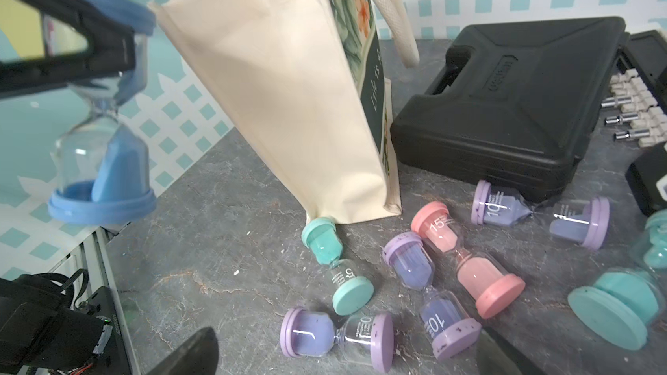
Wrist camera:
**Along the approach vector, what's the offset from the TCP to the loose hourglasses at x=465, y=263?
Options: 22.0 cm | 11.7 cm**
11.7 cm

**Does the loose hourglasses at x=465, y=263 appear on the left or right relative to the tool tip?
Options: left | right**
right

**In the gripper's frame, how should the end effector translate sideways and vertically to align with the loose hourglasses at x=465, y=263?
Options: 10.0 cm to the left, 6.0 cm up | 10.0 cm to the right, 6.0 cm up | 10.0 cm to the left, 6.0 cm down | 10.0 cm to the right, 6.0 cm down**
10.0 cm to the right, 6.0 cm down

